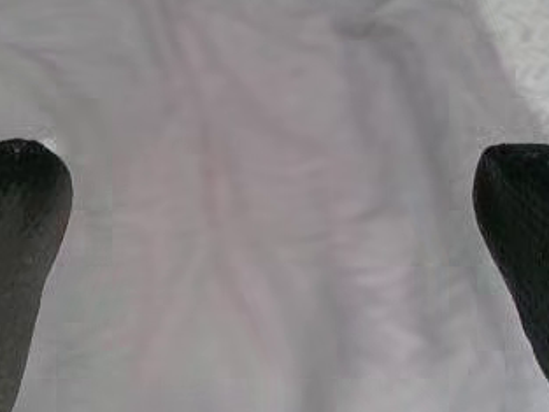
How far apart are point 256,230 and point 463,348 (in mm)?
158

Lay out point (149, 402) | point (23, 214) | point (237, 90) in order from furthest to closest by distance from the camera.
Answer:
point (237, 90) > point (149, 402) > point (23, 214)

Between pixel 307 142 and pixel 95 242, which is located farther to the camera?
pixel 307 142

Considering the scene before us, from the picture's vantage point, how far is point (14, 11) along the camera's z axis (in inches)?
30.77

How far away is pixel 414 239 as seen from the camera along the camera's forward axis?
0.494 m

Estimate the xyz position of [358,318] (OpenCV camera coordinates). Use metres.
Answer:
(0.050, 0.067, 0.450)

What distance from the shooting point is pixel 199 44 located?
70.6 centimetres

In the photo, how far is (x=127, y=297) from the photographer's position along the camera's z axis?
46.4 cm

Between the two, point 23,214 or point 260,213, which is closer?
point 23,214

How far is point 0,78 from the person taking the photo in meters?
0.676

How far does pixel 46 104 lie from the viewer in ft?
2.091

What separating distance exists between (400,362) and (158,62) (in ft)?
1.275

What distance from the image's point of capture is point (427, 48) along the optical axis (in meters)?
0.649

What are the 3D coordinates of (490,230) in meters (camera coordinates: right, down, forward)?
(0.031, 0.003, 0.106)

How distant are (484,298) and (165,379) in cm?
19.5

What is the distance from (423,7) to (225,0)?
21.8cm

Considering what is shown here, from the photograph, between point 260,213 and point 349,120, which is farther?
point 349,120

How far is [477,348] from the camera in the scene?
1.403ft

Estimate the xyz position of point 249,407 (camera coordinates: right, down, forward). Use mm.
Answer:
(-15, 110, 409)

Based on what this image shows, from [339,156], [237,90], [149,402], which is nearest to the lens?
[149,402]

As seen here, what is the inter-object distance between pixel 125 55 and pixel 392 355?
41.6cm

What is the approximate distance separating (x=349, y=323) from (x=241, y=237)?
0.336 feet

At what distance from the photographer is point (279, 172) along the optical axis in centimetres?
55.7
